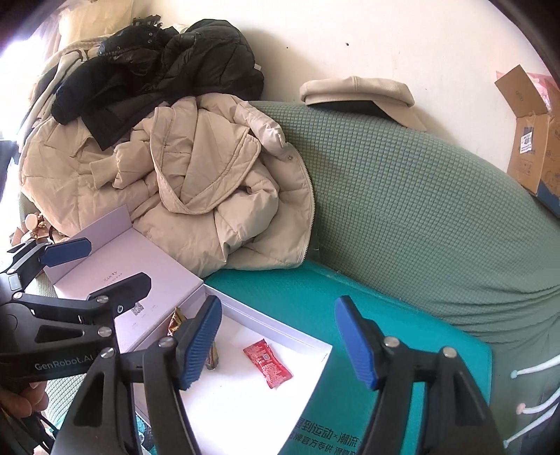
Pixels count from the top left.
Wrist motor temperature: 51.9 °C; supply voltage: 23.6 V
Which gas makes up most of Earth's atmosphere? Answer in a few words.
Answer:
Nitrogen
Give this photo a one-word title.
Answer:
Box
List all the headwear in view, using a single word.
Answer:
Cap
Farther one, the surface at (x=375, y=173) or the surface at (x=170, y=321)?
Answer:
the surface at (x=375, y=173)
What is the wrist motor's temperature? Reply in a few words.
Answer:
51.9 °C
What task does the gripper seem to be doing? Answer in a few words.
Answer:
Packing or unpacking a box
Are the camera and the surface at (x=210, y=192) more than 23 inches apart?
Answer:
no
In this photo, does the red sachet located at (x=268, y=363) lie less than 4.9 inches from the point the shot was taken from?
Answer:
no
